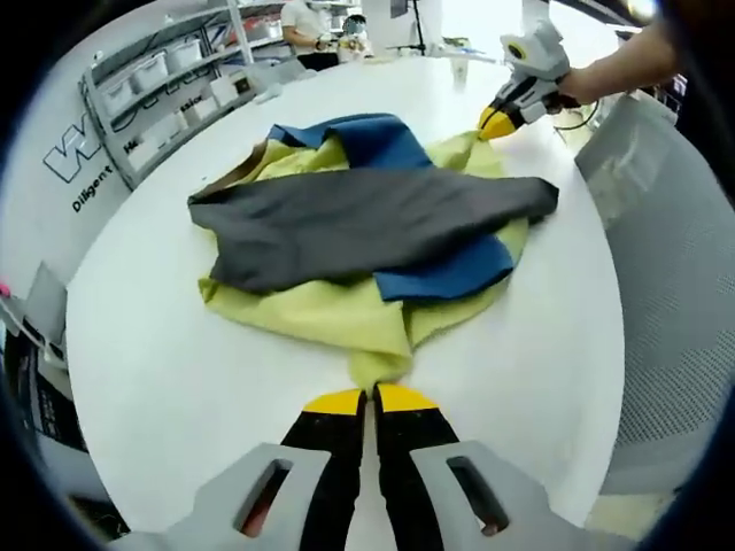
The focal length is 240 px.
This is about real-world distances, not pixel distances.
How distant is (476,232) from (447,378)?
0.330ft

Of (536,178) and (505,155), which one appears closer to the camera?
(536,178)

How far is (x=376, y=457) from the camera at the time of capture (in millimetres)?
105

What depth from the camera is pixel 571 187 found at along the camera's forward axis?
21.2 centimetres

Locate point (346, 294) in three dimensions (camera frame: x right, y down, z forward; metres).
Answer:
(-0.016, 0.012, 0.154)

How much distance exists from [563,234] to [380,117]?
22.2 centimetres

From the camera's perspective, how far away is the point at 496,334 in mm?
135

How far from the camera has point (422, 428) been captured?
7.0 cm

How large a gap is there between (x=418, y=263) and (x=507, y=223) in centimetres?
8.3

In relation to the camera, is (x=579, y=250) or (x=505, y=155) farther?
(x=505, y=155)

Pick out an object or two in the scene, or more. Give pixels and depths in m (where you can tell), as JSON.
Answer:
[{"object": "garment", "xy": [368, 234], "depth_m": 0.172}, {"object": "round white table", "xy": [172, 379]}]

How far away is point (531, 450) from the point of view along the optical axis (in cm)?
9.0

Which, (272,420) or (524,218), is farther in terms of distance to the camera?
(524,218)

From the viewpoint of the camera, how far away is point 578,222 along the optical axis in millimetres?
180

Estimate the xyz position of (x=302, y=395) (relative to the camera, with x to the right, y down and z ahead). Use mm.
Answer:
(-42, 72, 130)

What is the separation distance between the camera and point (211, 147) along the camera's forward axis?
0.474 metres

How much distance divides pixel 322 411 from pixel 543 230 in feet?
0.722

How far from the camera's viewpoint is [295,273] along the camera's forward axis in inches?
6.32
